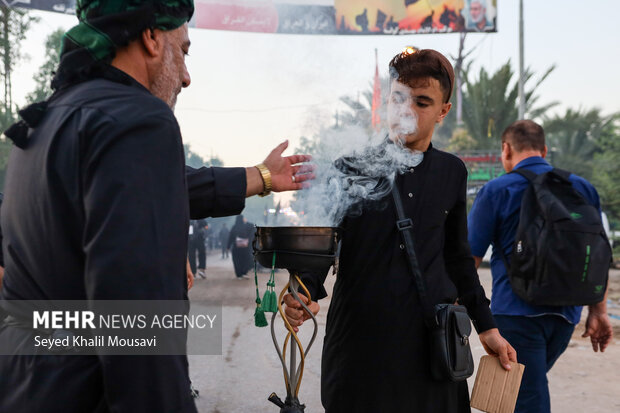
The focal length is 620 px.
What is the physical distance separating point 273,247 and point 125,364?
42.1 inches

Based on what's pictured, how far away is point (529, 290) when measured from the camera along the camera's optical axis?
3.39 m

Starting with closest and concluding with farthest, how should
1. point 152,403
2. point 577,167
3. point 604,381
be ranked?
point 152,403 < point 604,381 < point 577,167

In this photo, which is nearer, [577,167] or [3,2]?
[3,2]

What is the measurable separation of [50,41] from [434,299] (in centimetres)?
3743

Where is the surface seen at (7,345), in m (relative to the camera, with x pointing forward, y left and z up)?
(1.35, 0.65, -0.30)

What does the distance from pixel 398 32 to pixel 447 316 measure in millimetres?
15564

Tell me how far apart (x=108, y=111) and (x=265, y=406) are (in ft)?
12.9

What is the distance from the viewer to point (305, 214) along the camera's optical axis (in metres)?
2.56

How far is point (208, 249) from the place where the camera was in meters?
36.4

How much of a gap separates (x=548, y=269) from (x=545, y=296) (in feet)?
0.48

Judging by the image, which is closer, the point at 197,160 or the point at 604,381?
the point at 197,160

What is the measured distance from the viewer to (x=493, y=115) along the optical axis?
2816cm

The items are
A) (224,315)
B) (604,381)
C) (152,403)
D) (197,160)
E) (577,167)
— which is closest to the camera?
(152,403)

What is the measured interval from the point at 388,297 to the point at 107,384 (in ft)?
4.55

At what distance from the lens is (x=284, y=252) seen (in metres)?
2.21

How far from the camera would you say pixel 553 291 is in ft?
11.0

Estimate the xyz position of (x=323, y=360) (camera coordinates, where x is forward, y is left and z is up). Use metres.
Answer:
(2.54, -0.05, -0.63)

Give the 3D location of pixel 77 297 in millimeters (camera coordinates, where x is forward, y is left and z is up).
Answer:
(1284, 479, -187)

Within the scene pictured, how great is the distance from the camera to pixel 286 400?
2.28 meters

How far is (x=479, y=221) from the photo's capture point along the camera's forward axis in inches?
145

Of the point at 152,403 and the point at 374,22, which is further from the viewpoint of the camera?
the point at 374,22

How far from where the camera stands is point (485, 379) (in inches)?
103
